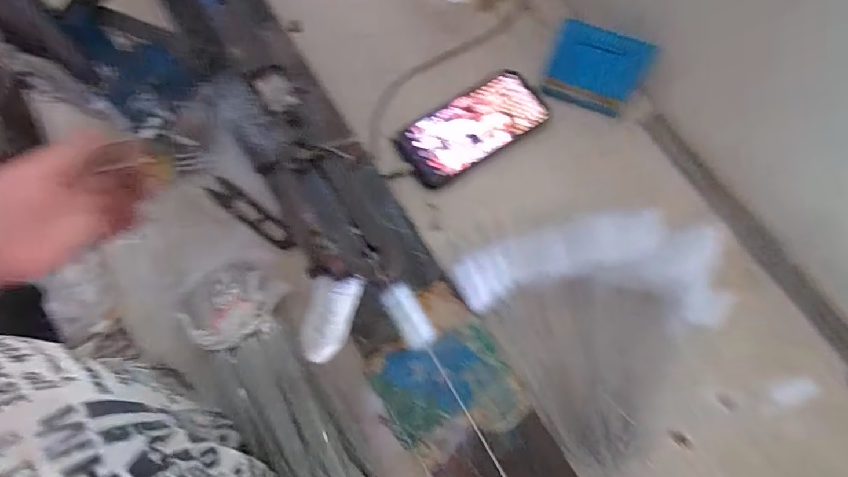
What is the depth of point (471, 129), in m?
0.471
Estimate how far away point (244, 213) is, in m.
0.441
